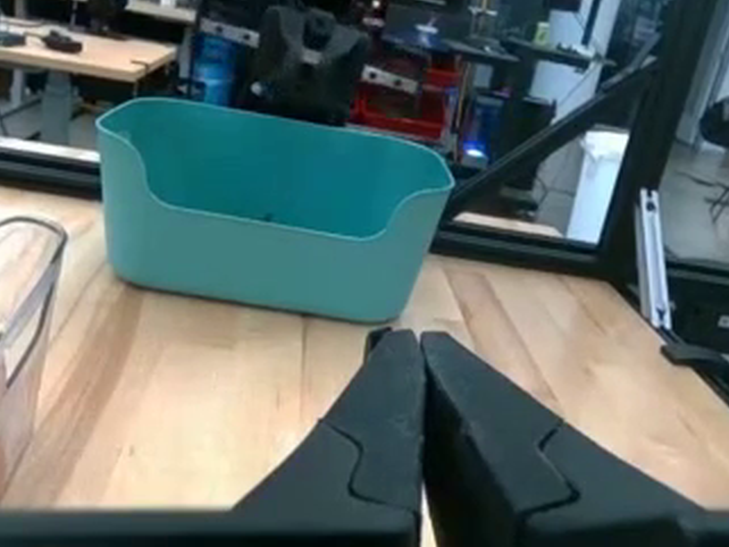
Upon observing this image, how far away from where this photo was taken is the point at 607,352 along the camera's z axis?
634mm

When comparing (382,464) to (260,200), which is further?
(260,200)

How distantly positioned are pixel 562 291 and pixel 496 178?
136 millimetres

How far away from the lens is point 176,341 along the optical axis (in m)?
0.50

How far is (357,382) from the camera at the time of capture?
0.09m

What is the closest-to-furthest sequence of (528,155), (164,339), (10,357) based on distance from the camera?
(10,357)
(164,339)
(528,155)

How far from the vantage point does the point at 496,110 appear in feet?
12.16

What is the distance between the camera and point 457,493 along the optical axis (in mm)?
81

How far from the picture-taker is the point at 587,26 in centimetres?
389.2

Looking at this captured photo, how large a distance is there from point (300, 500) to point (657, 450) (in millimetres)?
489

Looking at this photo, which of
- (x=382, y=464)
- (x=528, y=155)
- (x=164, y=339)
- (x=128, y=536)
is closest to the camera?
(x=128, y=536)

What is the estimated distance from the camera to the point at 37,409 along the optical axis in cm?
40.2

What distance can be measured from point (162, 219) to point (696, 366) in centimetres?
46.1

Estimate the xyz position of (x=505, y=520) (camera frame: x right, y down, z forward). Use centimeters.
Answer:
(1.2, 2.2, 6.5)

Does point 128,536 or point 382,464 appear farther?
point 382,464

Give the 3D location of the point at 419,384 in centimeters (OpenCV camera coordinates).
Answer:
(0.6, 1.3, 8.6)

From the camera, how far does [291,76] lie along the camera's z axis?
1.713 ft

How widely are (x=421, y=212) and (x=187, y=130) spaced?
0.25m

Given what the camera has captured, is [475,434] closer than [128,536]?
No

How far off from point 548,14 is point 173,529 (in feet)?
13.51

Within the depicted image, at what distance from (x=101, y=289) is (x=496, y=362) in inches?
12.02

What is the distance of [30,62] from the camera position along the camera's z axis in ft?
6.24

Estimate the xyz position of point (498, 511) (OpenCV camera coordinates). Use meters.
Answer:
(0.012, 0.021, 0.067)
